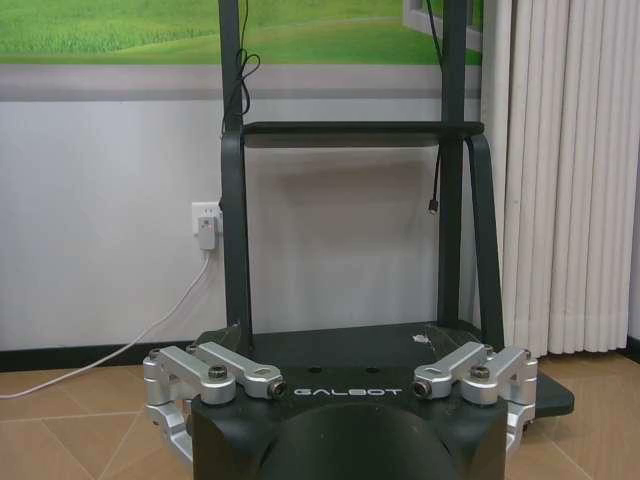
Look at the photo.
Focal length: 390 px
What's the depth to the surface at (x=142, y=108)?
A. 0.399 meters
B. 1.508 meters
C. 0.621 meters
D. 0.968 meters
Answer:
D. 0.968 meters
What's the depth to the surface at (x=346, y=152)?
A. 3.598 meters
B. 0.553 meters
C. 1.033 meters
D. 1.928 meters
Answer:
C. 1.033 meters
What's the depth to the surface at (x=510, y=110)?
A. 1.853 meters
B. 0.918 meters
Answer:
B. 0.918 meters
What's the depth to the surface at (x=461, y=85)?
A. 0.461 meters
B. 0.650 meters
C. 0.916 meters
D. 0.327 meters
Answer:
C. 0.916 meters
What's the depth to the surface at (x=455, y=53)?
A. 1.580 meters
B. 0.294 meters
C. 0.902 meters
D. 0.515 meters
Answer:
C. 0.902 meters
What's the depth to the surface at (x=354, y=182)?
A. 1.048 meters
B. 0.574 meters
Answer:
A. 1.048 meters
